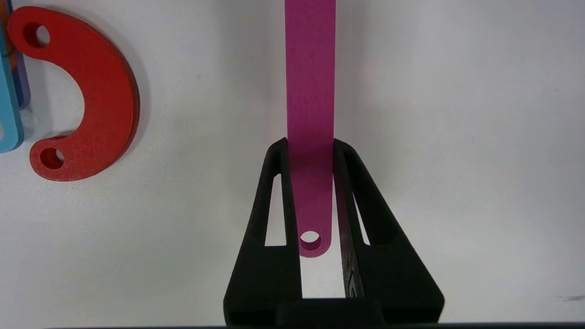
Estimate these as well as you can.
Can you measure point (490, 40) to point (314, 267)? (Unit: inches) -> 5.6 in
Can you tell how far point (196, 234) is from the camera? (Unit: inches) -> 6.1 in
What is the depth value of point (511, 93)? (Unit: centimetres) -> 15.0 cm
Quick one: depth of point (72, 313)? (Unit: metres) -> 0.160 m
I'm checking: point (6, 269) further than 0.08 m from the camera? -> yes
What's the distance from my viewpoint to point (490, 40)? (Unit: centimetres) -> 14.3 cm
